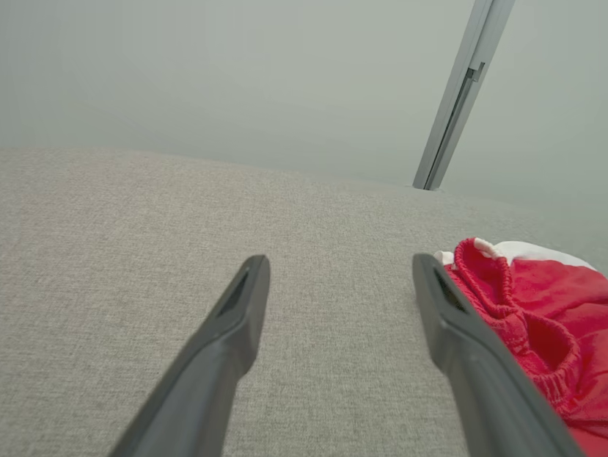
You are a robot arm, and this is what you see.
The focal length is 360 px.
How far are the point at (137, 269) and the point at (365, 333) from each other?
A: 16 cm
B: 10 cm
A
Distance from camera: which is greater, the point at (365, 333) or the point at (361, 243)?
A: the point at (361, 243)
B: the point at (365, 333)
A
Work out how far the point at (535, 155) is from the point at (361, 243).
A: 129 cm
B: 13 cm
C: 27 cm
D: 59 cm
D
Next, the distance between the point at (397, 289) and the point at (496, 218).
A: 33 cm
B: 20 cm
B
Would you say the point at (496, 218) is behind the point at (137, 269), depth-wise, from the camera's view?
A: No
B: Yes
B
Distance from camera: which is greater, the point at (159, 136) or the point at (397, 289)?
A: the point at (159, 136)
B: the point at (397, 289)
A
What's the distance from my viewpoint to the point at (535, 155)?
A: 39 cm
B: 123 cm
C: 69 cm
C
